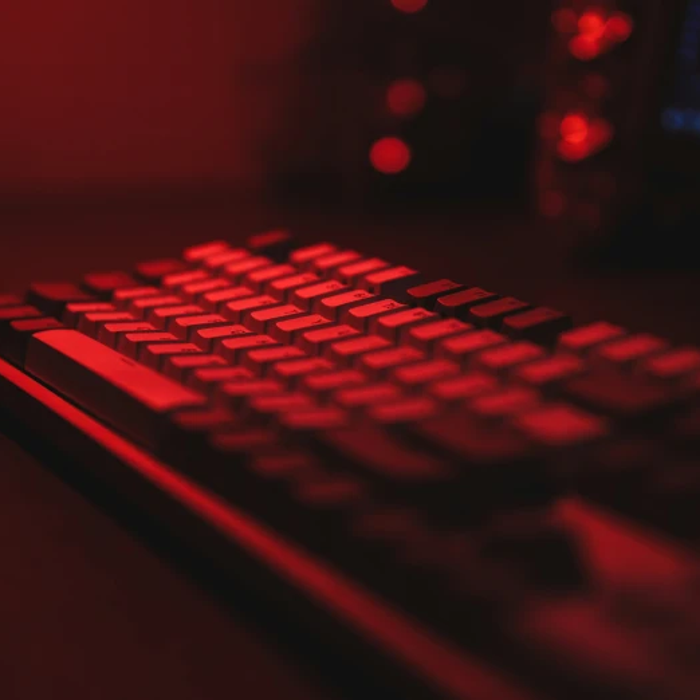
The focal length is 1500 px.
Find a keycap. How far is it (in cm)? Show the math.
Pixel: (107, 384)
Endpoints: (28, 343), (201, 405)
Span in the image = √((201 - 28)² + (405 - 343)²) = 184 px
Real span ≈ 7.0 cm
Distance from the camera = focal length · real span / span in the image = 1500 · 7.0 / 184 = 57.1 cm
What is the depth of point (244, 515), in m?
0.489
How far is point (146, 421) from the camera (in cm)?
53.8
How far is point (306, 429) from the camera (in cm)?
50.5
